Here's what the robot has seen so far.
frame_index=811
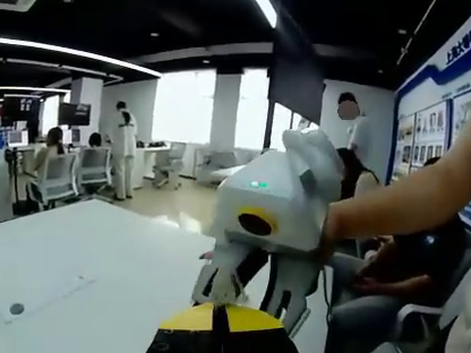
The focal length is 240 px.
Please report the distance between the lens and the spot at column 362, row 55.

about 311.3 centimetres

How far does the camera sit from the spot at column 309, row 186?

about 14.2 centimetres

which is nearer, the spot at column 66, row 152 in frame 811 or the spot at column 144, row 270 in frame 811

the spot at column 144, row 270 in frame 811

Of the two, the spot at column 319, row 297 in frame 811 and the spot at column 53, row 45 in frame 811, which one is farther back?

the spot at column 53, row 45 in frame 811

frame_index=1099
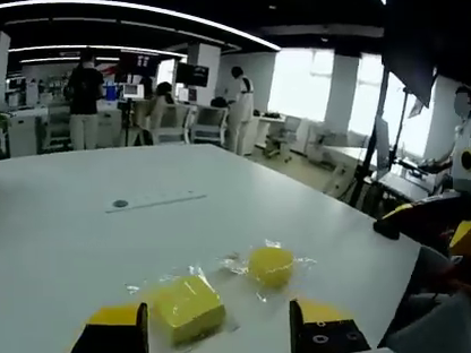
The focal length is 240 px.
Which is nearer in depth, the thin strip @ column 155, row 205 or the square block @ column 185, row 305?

the square block

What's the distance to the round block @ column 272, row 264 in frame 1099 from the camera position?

about 38.2 centimetres

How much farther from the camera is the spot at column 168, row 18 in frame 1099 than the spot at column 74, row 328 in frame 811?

415.9 centimetres

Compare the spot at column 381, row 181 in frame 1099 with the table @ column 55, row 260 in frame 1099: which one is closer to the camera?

the table @ column 55, row 260 in frame 1099

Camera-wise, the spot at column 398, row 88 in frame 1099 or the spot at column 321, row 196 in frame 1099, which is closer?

the spot at column 321, row 196 in frame 1099

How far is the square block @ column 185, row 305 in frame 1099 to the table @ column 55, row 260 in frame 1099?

about 25.6 centimetres

